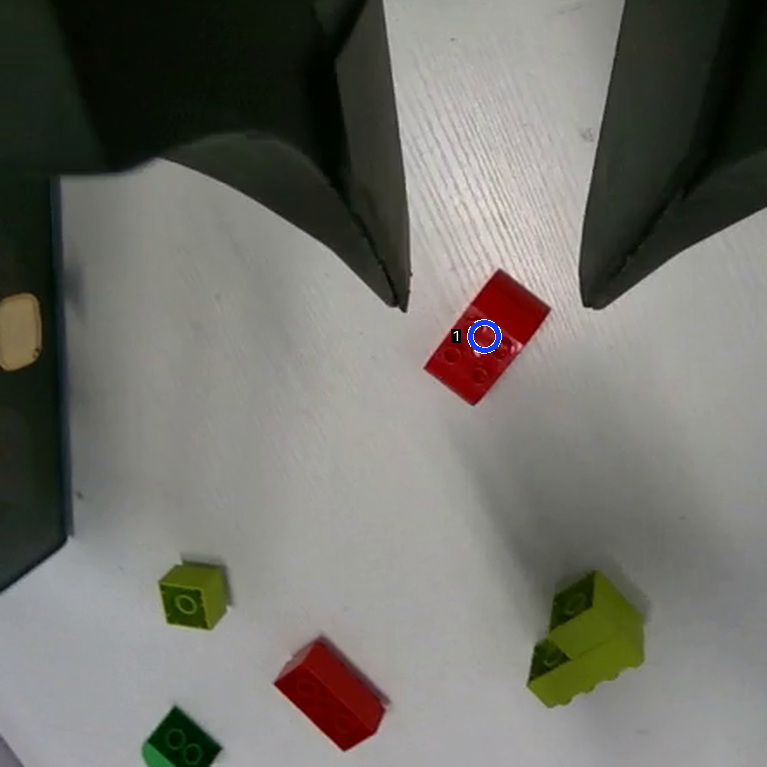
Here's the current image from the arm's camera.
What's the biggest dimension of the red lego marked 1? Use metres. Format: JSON {"result_m": 0.059}
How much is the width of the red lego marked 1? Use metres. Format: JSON {"result_m": 0.031}
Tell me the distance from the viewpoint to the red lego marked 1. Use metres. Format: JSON {"result_m": 0.310}
